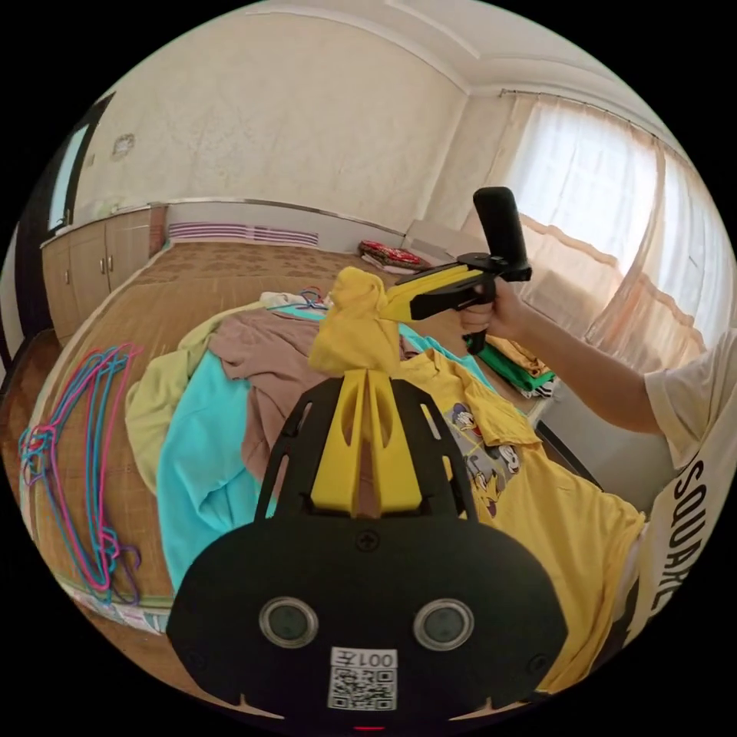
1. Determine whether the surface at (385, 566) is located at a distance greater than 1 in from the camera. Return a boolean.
True
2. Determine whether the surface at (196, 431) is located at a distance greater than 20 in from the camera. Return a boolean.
False
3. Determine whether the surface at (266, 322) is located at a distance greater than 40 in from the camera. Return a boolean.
False
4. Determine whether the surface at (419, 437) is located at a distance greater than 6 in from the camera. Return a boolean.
False
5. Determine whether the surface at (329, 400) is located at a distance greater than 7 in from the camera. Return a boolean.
False
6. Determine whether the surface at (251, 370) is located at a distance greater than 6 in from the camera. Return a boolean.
True
